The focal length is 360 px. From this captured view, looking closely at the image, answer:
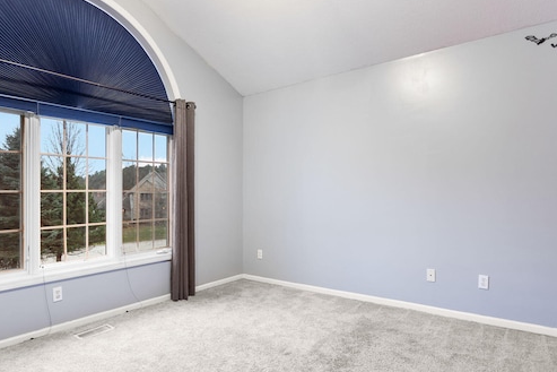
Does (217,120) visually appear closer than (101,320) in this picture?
No

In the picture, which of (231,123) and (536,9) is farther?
(231,123)

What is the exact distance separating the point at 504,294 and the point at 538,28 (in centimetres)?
215

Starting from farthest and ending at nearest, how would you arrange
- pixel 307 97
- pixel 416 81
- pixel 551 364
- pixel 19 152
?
pixel 307 97, pixel 416 81, pixel 19 152, pixel 551 364

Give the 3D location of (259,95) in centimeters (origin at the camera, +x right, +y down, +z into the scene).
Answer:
(-26, -115, 466)

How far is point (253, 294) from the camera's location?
399 centimetres

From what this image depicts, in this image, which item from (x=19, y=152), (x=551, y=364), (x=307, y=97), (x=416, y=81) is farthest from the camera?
(x=307, y=97)

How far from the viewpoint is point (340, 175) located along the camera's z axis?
401 cm

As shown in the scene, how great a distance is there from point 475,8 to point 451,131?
99 cm

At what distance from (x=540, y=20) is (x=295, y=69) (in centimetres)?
217

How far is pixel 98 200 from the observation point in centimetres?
342

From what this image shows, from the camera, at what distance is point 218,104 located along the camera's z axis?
444cm

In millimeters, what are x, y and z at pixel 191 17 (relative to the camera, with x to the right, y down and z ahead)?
(-884, -1695, 3660)

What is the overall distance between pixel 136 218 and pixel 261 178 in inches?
64.2

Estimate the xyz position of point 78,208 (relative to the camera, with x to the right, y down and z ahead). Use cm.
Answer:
(-185, 21, 324)

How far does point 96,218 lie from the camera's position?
3.40 metres

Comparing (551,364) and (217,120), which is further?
(217,120)

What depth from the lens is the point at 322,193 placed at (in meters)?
4.14

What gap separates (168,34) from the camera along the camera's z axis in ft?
12.7

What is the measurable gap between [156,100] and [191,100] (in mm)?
465

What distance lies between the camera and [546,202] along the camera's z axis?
295 cm

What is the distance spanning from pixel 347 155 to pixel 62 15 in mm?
2943

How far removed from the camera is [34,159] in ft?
9.48
